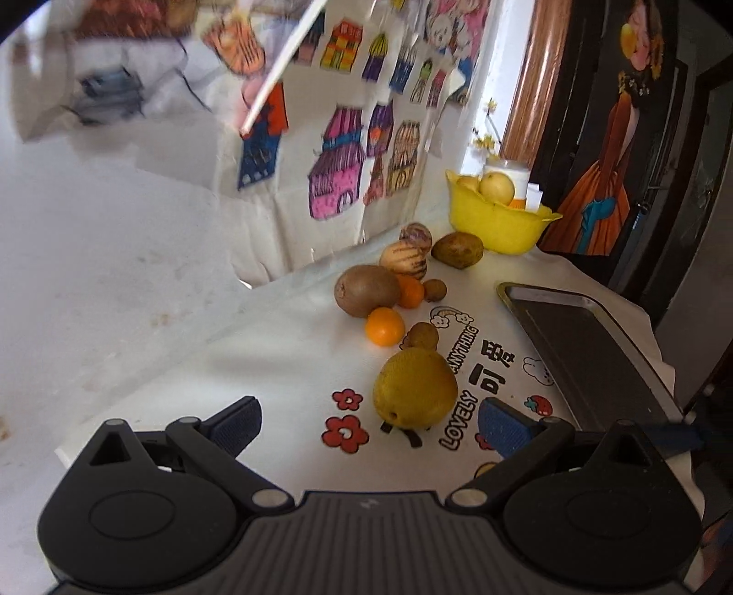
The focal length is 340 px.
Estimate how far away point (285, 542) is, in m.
0.045
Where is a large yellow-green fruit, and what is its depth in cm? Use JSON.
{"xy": [415, 388], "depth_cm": 20.6}
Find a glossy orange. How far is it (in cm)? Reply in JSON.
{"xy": [385, 326], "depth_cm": 28.8}
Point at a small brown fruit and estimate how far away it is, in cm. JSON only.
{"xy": [423, 335], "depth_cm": 29.7}
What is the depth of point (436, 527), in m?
0.049
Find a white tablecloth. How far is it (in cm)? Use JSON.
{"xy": [284, 366], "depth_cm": 25.5}
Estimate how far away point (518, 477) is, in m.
0.063
